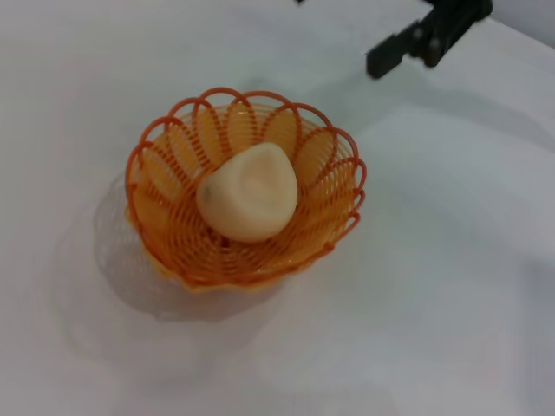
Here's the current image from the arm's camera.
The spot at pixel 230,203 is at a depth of 29.5 cm.
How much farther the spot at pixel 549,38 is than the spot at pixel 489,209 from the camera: 31.2 cm.
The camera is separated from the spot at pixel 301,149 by 37.4 cm.
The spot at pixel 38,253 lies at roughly 28.5 cm from the camera.
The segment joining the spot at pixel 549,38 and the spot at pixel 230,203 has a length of 66.5 cm.
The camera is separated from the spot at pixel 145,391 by 25.3 cm.
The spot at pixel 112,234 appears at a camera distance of 30.9 cm.
